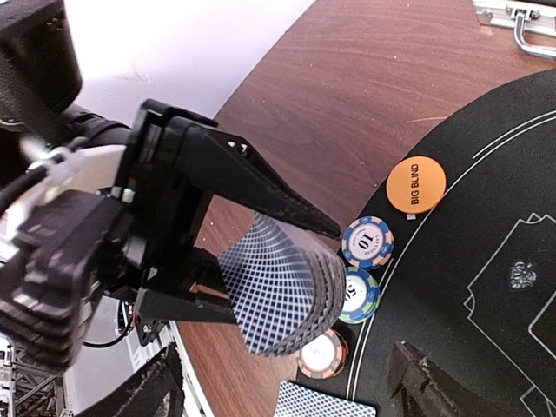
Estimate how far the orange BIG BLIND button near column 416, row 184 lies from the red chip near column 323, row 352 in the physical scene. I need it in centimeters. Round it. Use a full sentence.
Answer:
Measured point to point, the red chip near column 323, row 352 and the orange BIG BLIND button near column 416, row 184 are 14 cm apart.
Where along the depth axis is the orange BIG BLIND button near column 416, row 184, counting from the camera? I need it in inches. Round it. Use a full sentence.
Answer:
The estimated depth of the orange BIG BLIND button near column 416, row 184 from the camera is 8 in.
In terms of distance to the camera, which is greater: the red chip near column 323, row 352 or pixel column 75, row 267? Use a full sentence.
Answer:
Of the pair the red chip near column 323, row 352 and pixel column 75, row 267, the one farther out is the red chip near column 323, row 352.
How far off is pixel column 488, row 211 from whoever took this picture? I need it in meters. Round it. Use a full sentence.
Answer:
Seen from the camera, pixel column 488, row 211 lies at a depth of 0.17 m.
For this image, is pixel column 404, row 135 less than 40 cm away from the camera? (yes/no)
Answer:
Yes
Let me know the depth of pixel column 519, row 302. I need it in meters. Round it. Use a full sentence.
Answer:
Pixel column 519, row 302 appears at a camera distance of 0.13 m.
